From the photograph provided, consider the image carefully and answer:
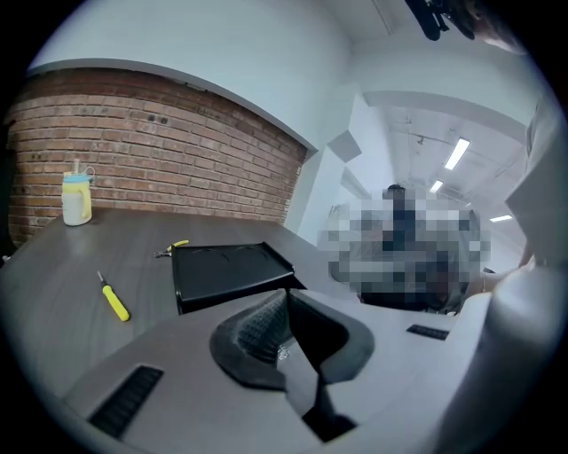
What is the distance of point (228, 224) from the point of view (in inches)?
25.33

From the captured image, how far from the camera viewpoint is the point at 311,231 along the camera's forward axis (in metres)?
1.29

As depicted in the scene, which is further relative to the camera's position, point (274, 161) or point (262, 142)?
point (274, 161)

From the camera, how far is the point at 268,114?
66.4 cm

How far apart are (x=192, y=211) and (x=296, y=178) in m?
0.88

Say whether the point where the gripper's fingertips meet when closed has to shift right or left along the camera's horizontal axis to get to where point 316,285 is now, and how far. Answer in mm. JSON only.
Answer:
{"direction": "right", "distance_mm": 92}

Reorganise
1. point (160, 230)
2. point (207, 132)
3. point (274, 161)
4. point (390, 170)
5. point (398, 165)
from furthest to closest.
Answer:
point (398, 165) > point (390, 170) > point (274, 161) > point (207, 132) > point (160, 230)

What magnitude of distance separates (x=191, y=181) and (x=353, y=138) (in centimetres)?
122.6

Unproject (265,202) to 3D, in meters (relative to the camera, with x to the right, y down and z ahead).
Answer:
(-0.150, -0.187, 1.052)

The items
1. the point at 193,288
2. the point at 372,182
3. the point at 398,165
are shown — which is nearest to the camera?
the point at 193,288

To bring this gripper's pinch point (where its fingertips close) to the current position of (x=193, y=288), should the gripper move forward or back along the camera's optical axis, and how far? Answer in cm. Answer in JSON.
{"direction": "forward", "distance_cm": 6.0}

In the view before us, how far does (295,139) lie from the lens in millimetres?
936

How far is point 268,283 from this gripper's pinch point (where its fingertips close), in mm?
161

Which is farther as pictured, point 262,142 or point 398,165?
point 398,165

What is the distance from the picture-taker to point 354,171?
162.2 cm

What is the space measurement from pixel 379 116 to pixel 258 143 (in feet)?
8.03

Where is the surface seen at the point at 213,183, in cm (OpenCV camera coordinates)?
(-43.2, -25.6, 73.9)

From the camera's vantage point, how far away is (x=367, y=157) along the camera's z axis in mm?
1775

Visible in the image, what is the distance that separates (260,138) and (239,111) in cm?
22.6

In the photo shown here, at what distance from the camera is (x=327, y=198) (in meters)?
1.25

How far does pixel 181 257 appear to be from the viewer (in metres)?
0.22

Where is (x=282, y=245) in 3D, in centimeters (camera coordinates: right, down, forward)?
(-0.9, 8.9, 61.4)

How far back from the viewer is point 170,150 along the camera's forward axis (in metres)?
0.51

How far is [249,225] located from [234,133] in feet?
1.88

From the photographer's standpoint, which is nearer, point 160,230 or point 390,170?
point 160,230

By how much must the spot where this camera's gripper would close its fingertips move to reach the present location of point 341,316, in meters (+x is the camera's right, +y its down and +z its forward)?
(0.024, -0.003, -0.046)

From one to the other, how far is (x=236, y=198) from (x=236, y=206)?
5.7 cm
